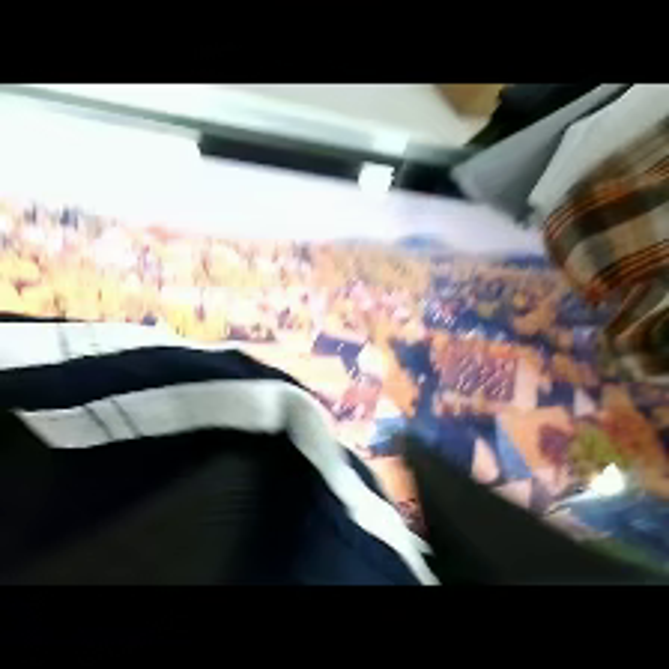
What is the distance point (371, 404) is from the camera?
67.9 cm

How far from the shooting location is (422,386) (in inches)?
28.58

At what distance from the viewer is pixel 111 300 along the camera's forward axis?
0.604 metres

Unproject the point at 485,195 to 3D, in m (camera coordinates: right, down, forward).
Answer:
(0.236, -0.205, 0.977)

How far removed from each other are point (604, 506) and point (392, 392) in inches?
10.55

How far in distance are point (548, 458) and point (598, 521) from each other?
0.080 metres

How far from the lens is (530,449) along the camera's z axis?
2.466 feet

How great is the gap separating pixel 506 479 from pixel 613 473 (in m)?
0.168

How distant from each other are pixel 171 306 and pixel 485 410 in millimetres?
344

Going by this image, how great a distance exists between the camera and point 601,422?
2.750 feet

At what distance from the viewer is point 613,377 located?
0.901m

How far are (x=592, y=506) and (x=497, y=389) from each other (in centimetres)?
15.4

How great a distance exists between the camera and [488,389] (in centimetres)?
77.2

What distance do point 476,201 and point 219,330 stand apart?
0.483 m

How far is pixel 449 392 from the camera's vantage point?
74.1cm

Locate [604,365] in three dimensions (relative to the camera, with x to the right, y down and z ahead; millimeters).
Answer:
(370, 25, 906)

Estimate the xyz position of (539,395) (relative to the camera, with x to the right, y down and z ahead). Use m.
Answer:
(0.256, 0.056, 0.808)

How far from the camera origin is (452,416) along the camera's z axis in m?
0.723
